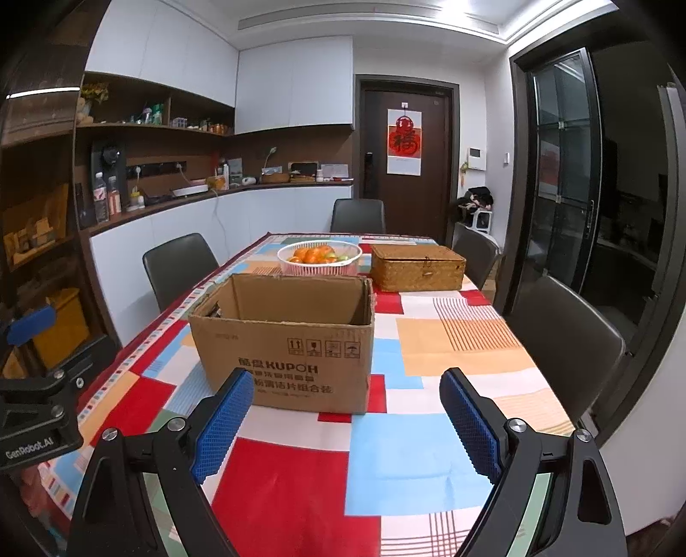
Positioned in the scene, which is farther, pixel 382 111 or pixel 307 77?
pixel 382 111

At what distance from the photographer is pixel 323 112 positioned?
1.707 meters

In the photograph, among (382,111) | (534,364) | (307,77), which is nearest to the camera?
(534,364)

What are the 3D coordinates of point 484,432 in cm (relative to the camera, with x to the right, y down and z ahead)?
(4.4, 4.4, 6.8)

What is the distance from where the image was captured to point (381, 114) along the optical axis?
6.796 feet

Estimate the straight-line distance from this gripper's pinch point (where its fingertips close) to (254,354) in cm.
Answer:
20.3

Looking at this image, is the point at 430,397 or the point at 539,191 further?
the point at 539,191

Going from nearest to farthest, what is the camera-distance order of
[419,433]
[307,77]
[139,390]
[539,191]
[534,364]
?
[419,433]
[139,390]
[534,364]
[539,191]
[307,77]

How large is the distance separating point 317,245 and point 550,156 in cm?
163.5

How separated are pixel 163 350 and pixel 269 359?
1.049ft

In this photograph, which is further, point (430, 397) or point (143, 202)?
point (143, 202)

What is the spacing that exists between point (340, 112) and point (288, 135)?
0.589 metres

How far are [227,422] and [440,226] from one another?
2.720m

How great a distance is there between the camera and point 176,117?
1.284 m

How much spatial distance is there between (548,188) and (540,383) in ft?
5.243

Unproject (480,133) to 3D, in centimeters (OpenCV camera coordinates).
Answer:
(125.1, -150.3, 189.7)

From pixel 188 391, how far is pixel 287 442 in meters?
0.196

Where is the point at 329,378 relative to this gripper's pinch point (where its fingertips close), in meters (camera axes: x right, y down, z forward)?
(-0.021, 0.063, 0.175)

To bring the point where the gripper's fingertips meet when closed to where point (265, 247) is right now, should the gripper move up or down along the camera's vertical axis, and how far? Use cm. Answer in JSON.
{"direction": "up", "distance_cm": 24.8}

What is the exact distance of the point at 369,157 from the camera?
7.469 feet

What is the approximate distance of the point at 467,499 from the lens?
0.686 feet

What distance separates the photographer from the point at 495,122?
1.656 metres

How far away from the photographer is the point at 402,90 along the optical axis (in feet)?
6.312

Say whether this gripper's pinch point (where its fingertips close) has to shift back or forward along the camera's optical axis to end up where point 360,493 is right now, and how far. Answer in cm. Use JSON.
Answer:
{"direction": "forward", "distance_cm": 10.3}

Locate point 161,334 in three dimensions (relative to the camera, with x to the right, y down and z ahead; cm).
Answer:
(-41.7, 9.0, 48.5)

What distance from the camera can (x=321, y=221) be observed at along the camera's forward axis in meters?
2.103

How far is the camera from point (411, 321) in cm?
56.3
